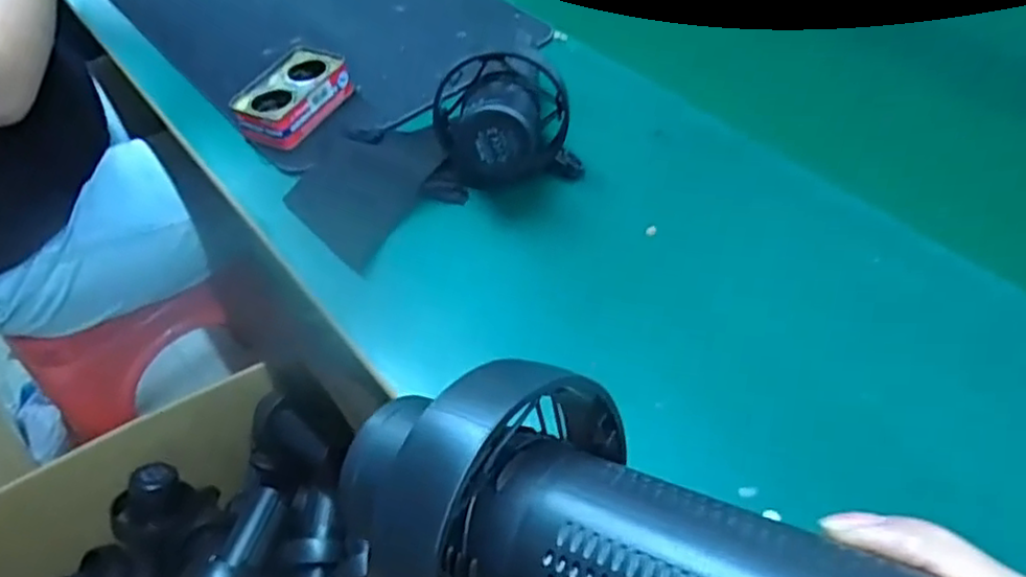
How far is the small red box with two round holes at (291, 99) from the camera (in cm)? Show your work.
Edge pixels: (247, 137), (342, 57)
Real span ≈ 10.8 cm
Span in the image = √((342 - 247)² + (137 - 57)²) = 124 px
Focal length ≈ 700 px
Depth = focal length × real span / span in the image = 700 × 10.8 / 124 = 61.0 cm
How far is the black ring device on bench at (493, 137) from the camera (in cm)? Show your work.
Edge pixels: (430, 176), (583, 176)
Real span ≈ 11.2 cm
Span in the image = 583 - 430 = 153 px
Depth = focal length × real span / span in the image = 700 × 11.2 / 153 = 51.2 cm
